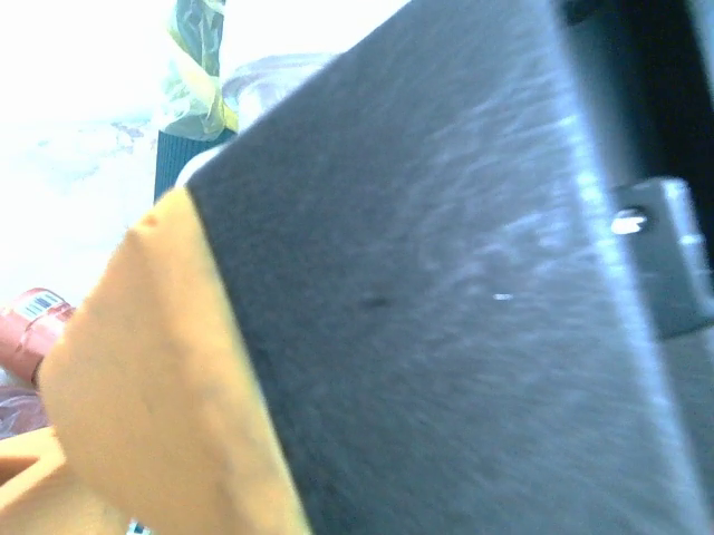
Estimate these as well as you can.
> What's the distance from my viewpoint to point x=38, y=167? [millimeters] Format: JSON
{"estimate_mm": 500}
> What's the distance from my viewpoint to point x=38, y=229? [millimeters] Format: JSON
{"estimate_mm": 432}
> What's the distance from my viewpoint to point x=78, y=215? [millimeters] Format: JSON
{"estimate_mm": 470}
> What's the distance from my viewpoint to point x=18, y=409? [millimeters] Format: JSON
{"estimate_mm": 212}
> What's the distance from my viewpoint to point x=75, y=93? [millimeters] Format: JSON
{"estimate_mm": 582}
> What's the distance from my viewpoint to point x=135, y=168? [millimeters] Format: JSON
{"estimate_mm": 574}
